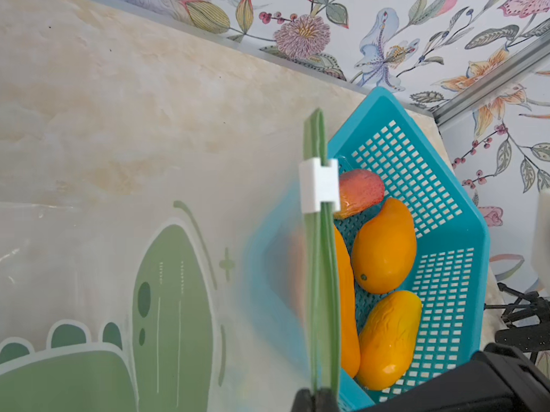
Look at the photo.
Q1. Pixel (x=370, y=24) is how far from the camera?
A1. Approx. 54.7 cm.

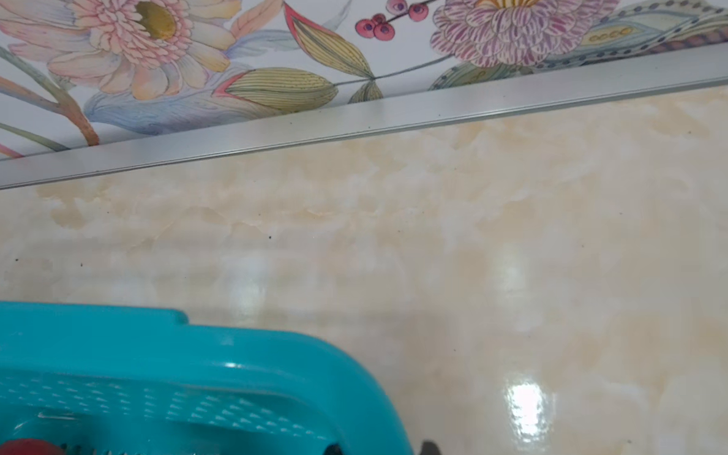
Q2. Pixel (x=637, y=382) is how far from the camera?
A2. Approx. 16.0 cm.

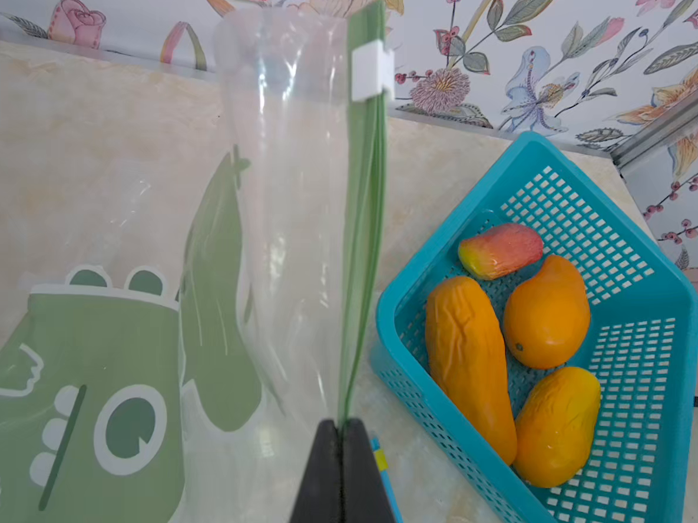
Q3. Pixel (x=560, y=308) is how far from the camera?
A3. Approx. 42.1 cm.

